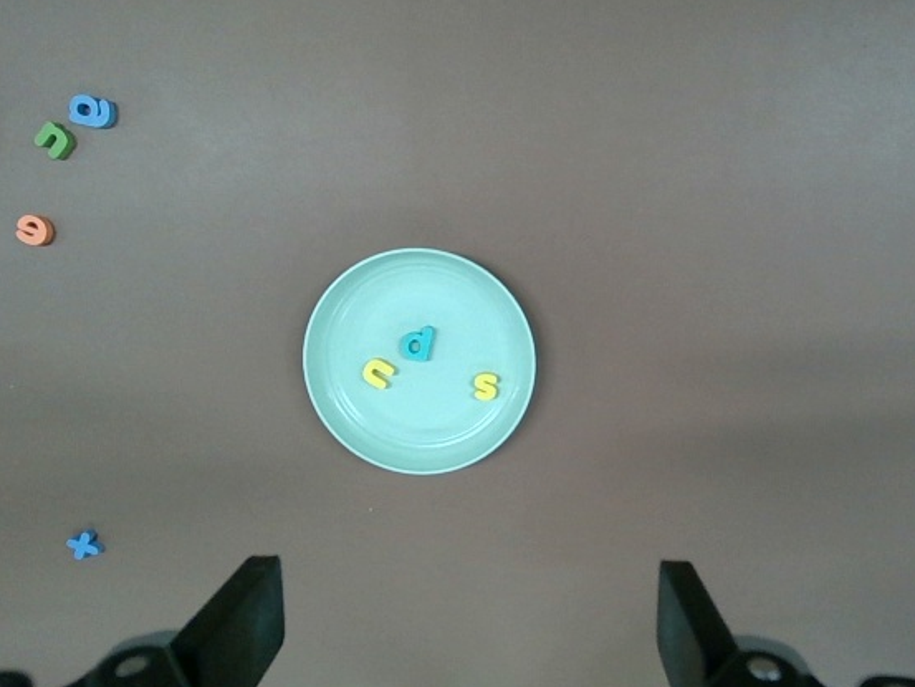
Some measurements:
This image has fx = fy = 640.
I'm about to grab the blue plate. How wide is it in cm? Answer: 19.9
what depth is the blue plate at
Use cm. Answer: 56.0
